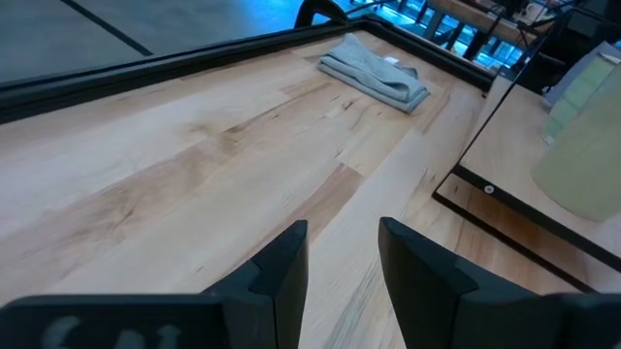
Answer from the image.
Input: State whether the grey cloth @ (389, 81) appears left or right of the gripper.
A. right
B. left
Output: A
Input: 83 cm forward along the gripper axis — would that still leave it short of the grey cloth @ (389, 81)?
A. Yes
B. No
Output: B
